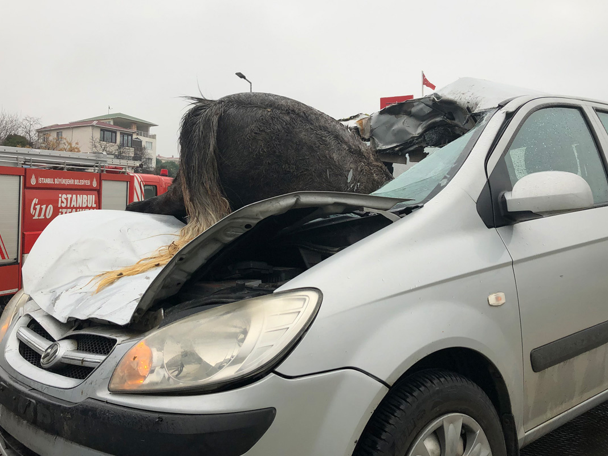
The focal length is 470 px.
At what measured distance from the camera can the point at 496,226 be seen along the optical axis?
1895 millimetres

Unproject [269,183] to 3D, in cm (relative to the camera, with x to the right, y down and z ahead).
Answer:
(-26, -33, 347)

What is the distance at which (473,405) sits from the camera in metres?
1.64

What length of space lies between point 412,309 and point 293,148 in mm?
2201

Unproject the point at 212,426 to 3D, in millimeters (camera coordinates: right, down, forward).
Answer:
(-237, 516, 1216)

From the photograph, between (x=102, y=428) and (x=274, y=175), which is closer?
(x=102, y=428)

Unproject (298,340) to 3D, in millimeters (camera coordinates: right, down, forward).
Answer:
(-16, 315, 1319)

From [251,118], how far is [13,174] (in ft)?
17.6

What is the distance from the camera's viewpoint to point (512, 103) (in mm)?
2287

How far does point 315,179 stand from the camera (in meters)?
3.55

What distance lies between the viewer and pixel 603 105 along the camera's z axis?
277 cm

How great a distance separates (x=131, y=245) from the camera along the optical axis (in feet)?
8.69

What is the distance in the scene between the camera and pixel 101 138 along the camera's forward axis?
50950 mm

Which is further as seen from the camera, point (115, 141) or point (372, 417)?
point (115, 141)

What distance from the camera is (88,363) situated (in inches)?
59.8

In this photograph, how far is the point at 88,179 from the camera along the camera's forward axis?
8251mm

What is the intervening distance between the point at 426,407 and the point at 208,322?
74cm

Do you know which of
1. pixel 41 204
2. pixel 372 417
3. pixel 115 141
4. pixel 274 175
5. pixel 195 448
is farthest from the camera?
pixel 115 141

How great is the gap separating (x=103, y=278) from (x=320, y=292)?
1309mm

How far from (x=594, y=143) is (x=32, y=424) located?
2867 mm

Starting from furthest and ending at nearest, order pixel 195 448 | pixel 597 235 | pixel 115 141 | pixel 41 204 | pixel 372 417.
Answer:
pixel 115 141 → pixel 41 204 → pixel 597 235 → pixel 372 417 → pixel 195 448

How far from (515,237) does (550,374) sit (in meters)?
0.58

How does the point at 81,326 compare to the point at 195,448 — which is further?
the point at 81,326
